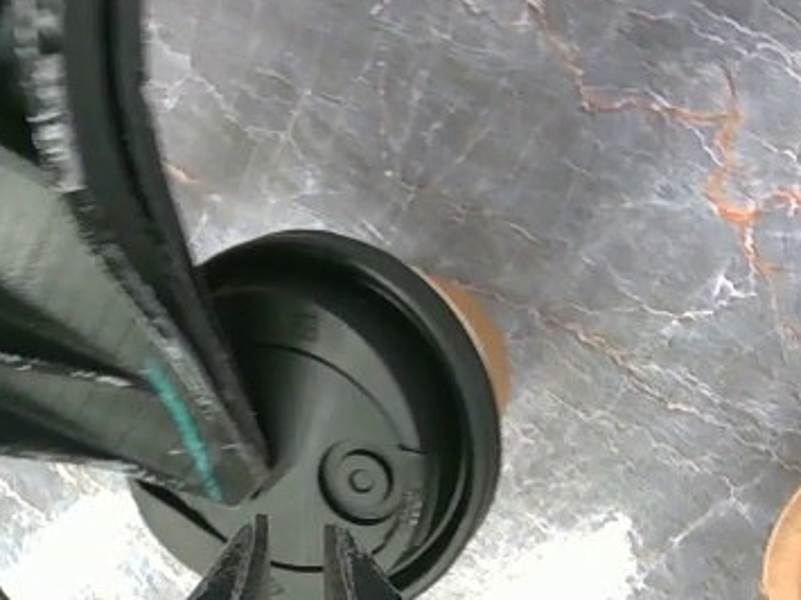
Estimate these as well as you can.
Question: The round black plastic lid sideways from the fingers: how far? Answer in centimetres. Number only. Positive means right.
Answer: 1.4

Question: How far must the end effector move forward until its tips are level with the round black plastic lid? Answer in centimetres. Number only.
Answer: 3.5

